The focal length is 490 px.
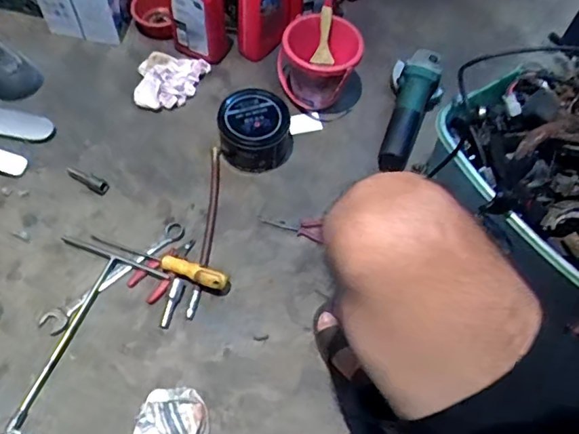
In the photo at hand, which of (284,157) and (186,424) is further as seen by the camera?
(284,157)

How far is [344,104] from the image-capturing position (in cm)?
107.3

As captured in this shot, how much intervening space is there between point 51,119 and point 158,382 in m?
0.59

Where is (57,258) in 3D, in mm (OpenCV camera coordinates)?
(-388, 70, 825)

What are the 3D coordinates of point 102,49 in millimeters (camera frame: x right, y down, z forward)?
(-416, -372, 1096)

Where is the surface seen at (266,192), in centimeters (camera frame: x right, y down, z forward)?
(-4.3, -4.6, 91.8)

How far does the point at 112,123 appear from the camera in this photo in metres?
1.00

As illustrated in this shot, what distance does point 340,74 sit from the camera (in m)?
0.95

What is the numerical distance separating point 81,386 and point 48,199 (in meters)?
0.35

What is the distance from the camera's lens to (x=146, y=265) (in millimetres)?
817

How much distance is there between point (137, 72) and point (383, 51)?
24.27 inches

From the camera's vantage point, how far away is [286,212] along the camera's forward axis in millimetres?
902

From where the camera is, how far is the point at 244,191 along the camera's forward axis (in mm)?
910

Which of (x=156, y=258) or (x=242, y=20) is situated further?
(x=242, y=20)

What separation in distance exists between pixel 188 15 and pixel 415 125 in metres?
0.51

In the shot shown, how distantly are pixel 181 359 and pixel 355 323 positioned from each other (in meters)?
0.47

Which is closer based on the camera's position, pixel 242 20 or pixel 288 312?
pixel 288 312

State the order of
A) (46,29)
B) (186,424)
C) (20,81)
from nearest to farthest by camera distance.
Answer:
(186,424) < (20,81) < (46,29)

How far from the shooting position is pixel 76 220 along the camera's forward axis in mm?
879

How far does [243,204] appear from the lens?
2.951 ft

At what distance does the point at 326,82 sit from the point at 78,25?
0.56m

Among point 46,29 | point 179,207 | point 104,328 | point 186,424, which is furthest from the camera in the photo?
point 46,29

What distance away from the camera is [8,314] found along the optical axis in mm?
779
